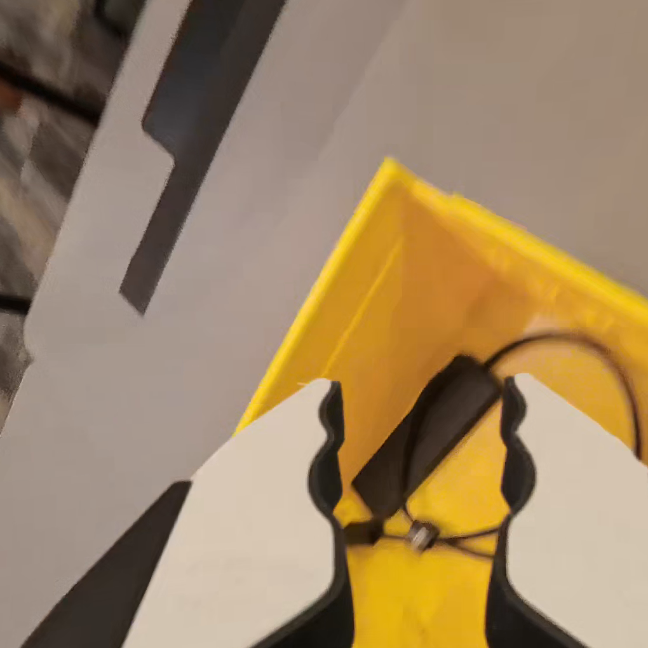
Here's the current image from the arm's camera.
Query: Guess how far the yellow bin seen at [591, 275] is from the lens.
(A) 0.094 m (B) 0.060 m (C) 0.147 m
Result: (C) 0.147 m
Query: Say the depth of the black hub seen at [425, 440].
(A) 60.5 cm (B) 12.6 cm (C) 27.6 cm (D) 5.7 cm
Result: (C) 27.6 cm
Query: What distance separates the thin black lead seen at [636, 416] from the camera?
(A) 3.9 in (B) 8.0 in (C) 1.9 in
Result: (B) 8.0 in
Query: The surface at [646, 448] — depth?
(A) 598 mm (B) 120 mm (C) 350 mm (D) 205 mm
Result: (D) 205 mm
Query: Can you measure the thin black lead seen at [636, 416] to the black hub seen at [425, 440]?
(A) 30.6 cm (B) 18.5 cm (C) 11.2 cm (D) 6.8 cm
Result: (C) 11.2 cm
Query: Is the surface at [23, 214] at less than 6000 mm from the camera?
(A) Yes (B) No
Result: (A) Yes
